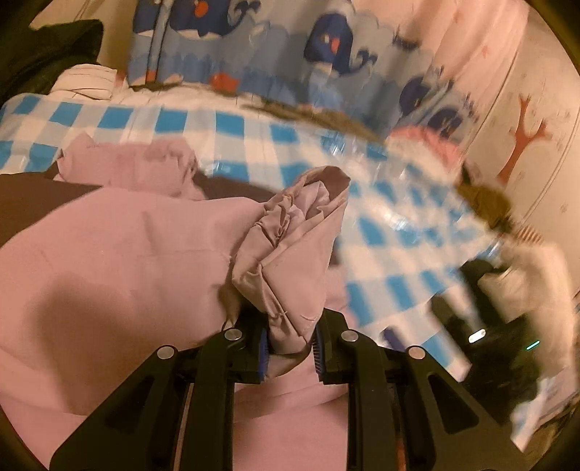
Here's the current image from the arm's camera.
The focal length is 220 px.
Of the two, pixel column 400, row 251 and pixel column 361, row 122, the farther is pixel column 361, row 122.
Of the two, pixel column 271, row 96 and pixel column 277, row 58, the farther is pixel column 271, row 96.
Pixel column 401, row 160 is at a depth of four hundred eighty-four millimetres.
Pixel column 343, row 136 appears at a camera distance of four hundred seventy-three millimetres.
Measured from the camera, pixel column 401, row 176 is four hundred eighty-two millimetres away.
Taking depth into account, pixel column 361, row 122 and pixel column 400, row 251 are six hundred thirty-seven millimetres apart.
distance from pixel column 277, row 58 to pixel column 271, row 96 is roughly one hundred thirty-four millimetres
